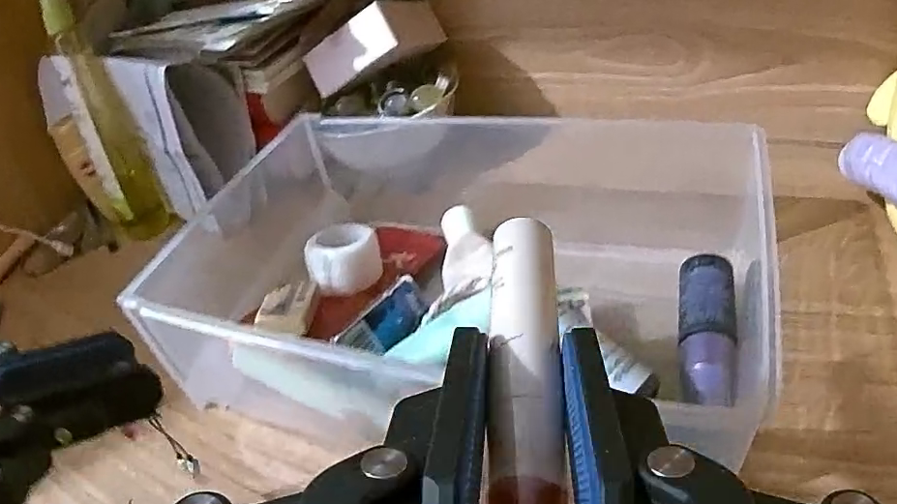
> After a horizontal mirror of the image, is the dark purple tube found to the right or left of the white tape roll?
left
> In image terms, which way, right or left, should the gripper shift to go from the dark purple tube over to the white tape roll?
left
